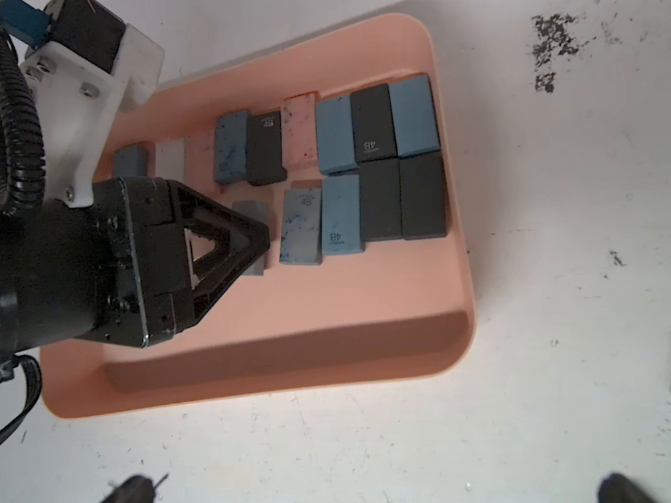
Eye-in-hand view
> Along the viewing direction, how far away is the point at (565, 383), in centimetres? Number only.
22
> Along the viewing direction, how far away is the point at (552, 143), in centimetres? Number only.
24
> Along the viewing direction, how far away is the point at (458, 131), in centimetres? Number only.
26
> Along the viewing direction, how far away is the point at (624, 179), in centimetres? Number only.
23
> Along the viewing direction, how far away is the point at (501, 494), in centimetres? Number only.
23
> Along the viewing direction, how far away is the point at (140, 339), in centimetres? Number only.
19
